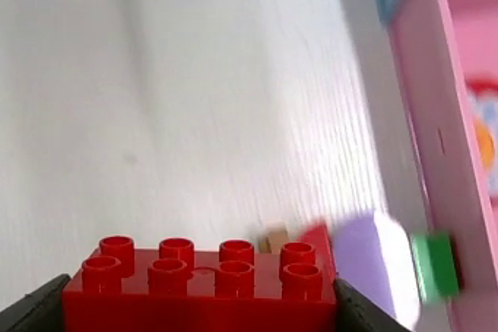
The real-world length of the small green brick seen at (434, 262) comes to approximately 1.3 in.
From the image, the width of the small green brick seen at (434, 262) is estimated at 0.7 in.
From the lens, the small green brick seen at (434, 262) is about 10.9 in away.
